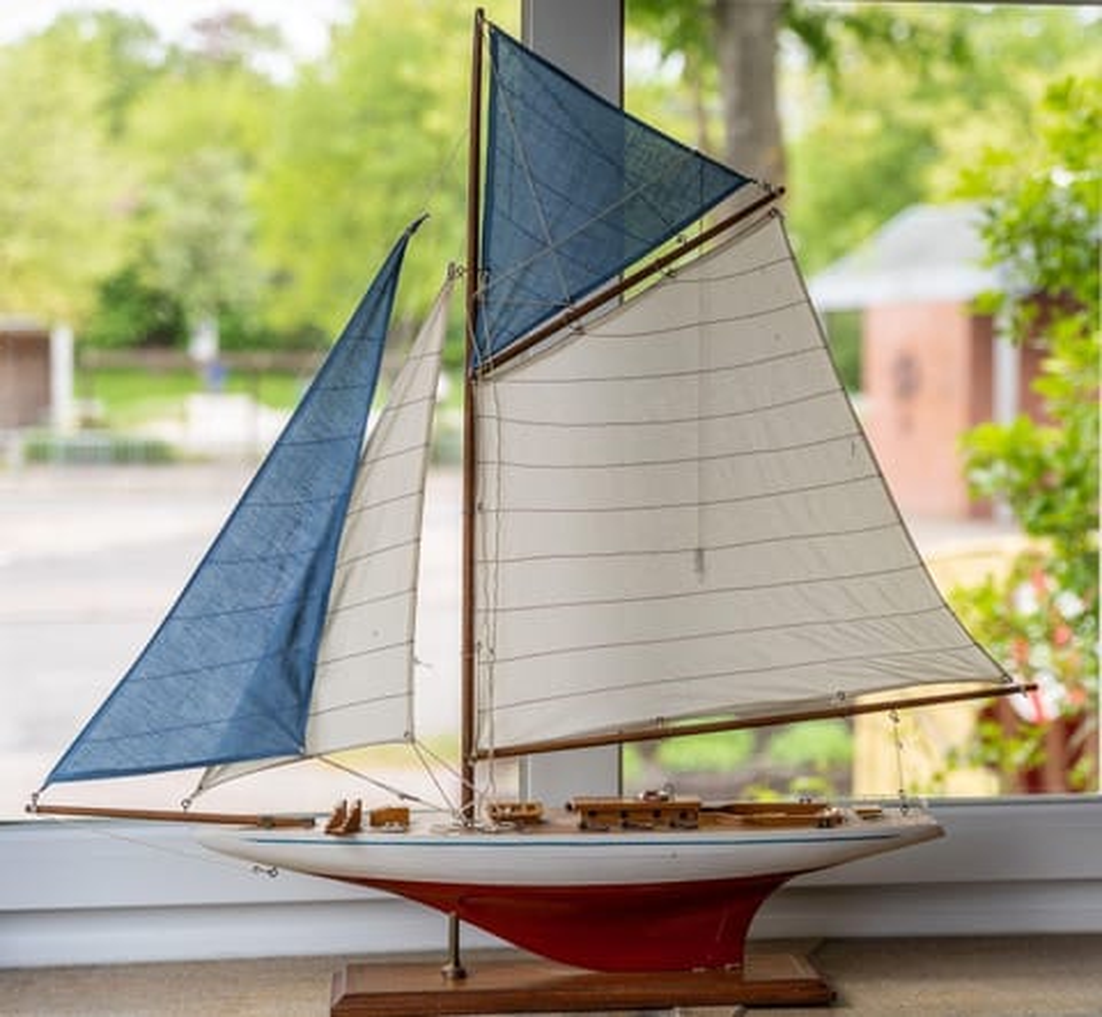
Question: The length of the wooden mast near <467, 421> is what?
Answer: 1.8 feet

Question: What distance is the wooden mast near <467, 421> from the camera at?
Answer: 5.9 feet

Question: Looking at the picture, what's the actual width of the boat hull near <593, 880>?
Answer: 0.3 feet

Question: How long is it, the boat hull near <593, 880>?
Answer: 1.6 feet

